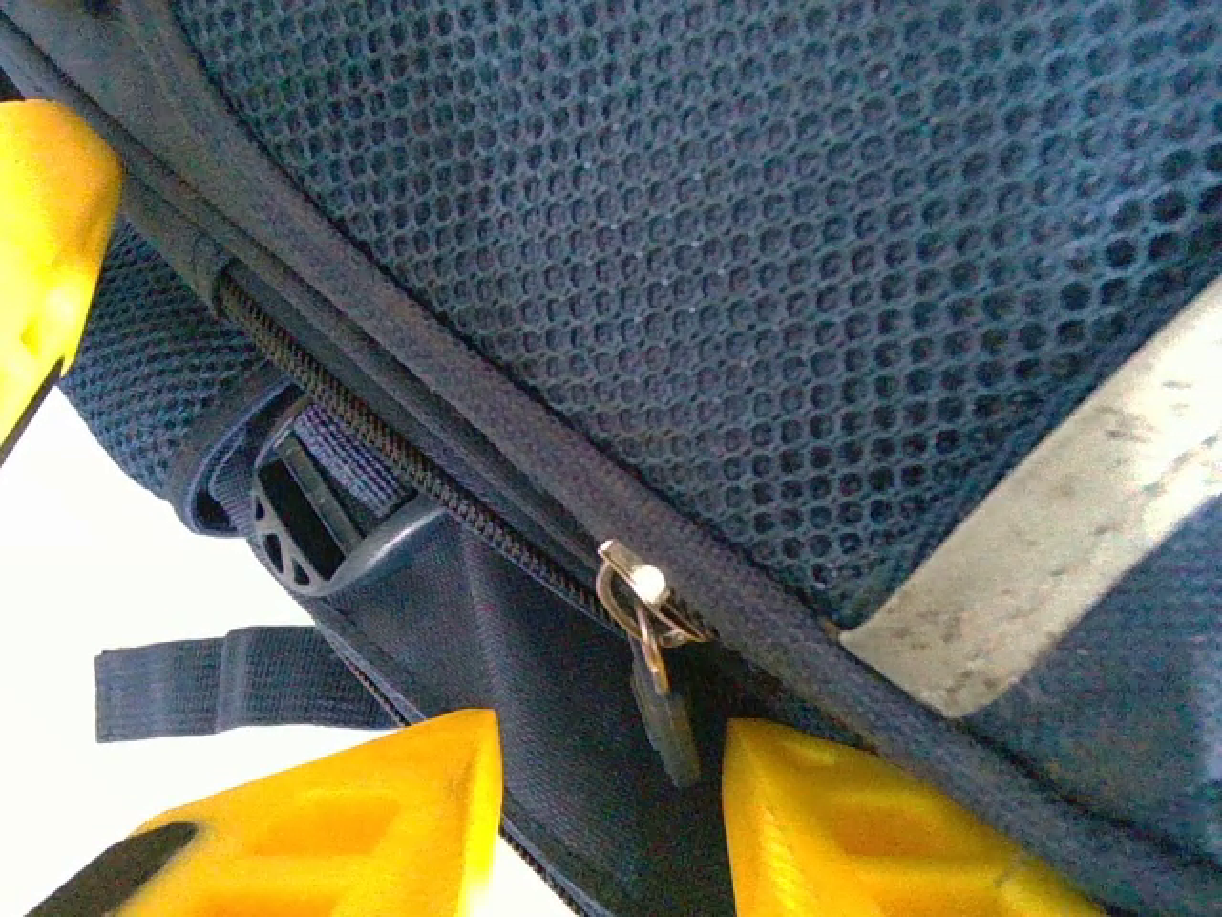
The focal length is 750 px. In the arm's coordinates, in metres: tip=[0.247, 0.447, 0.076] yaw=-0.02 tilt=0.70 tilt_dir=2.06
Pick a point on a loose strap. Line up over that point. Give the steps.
Loose strap: pixel (230, 681)
Going straight down, the gripper lands at: (625, 749)
Offset right in the picture ≈ -0.125 m
Offset up in the picture ≈ -0.002 m
Picture right, in the arm's axes = (cos(yaw), sin(yaw)) = (cos(-0.02), sin(-0.02)) = (1.000, -0.020)
Picture up, in the arm's axes = (-sin(yaw), cos(yaw)) = (0.020, 1.000)
Move = offset right * picture right + offset up * picture up = -0.125 * (1.000, -0.020) + (-0.002) * (0.020, 1.000) = (-0.125, 0.001) m
Goal = tip + move = (0.247, 0.447) + (-0.125, 0.001) = (0.122, 0.448) m
Length of the move = sqrt((-0.125)^2 + 0.001^2) = 0.125 m
Lined up before the move (within 0.02 m)? 0.125 >= 0.02, so no
